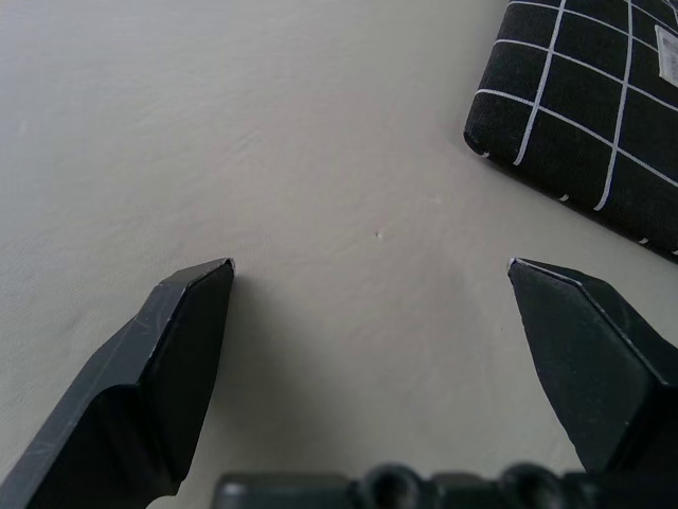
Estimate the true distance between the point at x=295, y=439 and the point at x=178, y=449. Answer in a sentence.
The estimated distance from the point at x=178, y=449 to the point at x=295, y=439 is 3.1 cm.
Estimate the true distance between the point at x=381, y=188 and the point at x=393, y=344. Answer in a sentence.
The estimated distance from the point at x=393, y=344 to the point at x=381, y=188 is 5.0 cm.
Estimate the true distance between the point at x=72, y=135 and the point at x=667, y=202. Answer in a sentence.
The estimated distance from the point at x=667, y=202 to the point at x=72, y=135 is 20.4 cm.
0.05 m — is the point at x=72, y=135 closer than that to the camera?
nope
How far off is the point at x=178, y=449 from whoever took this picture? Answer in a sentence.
Looking through the camera, the point at x=178, y=449 is about 6.8 cm away.
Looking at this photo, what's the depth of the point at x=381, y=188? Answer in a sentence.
The camera is separated from the point at x=381, y=188 by 13.2 cm.
